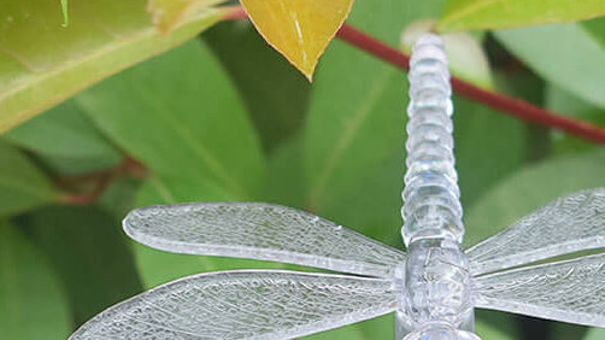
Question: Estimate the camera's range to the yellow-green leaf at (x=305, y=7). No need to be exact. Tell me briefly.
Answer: The range from the camera to the yellow-green leaf at (x=305, y=7) is 0.22m.

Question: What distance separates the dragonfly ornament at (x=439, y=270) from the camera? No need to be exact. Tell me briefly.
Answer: Looking through the camera, the dragonfly ornament at (x=439, y=270) is about 0.24m away.

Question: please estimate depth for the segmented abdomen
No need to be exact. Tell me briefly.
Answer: Relative to the camera, the segmented abdomen sits at a depth of 0.26m.

